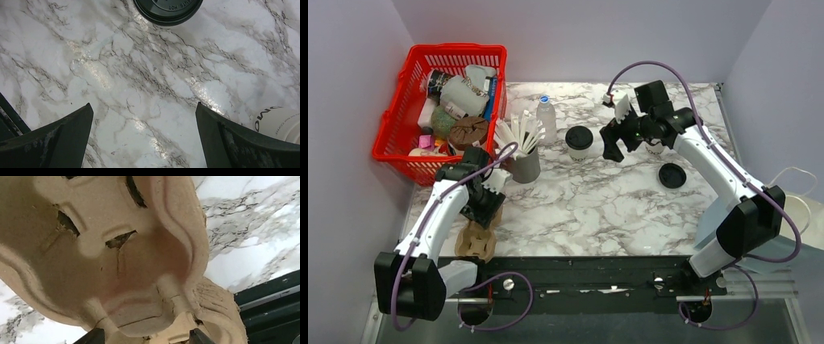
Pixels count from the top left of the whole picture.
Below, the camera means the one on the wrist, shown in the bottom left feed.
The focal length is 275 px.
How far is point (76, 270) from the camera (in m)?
0.169
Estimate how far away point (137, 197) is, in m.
0.154
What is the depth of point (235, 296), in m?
0.242
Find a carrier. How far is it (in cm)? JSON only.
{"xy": [72, 216], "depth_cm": 16.0}
